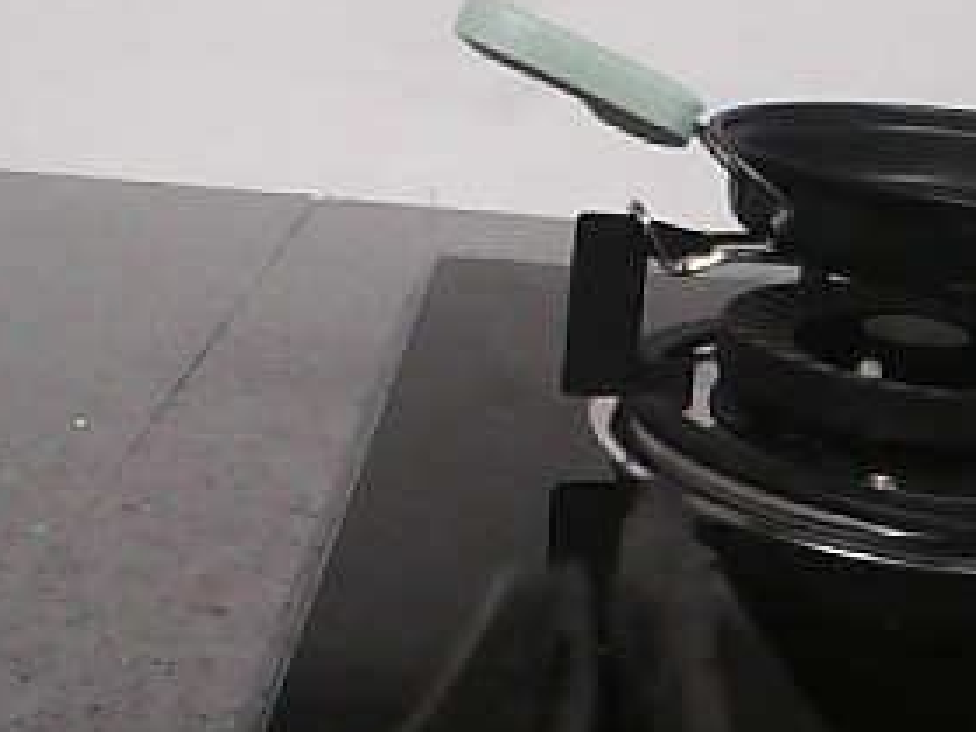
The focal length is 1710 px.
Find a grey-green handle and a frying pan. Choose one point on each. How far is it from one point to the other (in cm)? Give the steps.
Grey-green handle: at (631, 96), depth ≈ 40.4 cm
Frying pan: at (879, 222), depth ≈ 40.1 cm
Offset across the image ≈ 6.5 cm
Depth offset = 40.4 - 40.1 = 0.3 cm
Total distance = √(offset across the image² + depth offset²) = √(6.5² + 0.3²) = 6.5 cm
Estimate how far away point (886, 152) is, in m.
0.53
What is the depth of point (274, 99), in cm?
73.2
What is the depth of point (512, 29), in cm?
40.0
